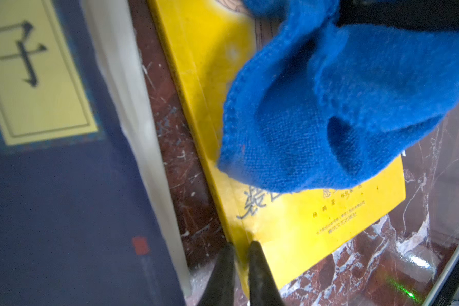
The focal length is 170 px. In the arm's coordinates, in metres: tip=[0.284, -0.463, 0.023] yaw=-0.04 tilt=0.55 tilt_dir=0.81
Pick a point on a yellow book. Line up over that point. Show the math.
Yellow book: at (301, 225)
Spot straight below the gripper: (241, 250)
Offset right in the image ≈ 0.041 m
Offset up in the image ≈ 0.007 m
Image right, in the arm's axes = (cos(yaw), sin(yaw)) = (cos(-0.04), sin(-0.04)) = (0.999, -0.040)
Image up, in the arm's axes = (-sin(yaw), cos(yaw)) = (0.040, 0.999)
Move = offset right × image right + offset up × image up = 0.041 × (0.999, -0.040) + 0.007 × (0.040, 0.999) = (0.041, 0.005) m
Target = tip + move = (0.284, -0.463) + (0.041, 0.005) = (0.325, -0.458) m
Length of the move = √(0.041² + 0.005²) = 0.041 m
Already lined up (within 0.02 m)? 0.041 ≥ 0.02, so no
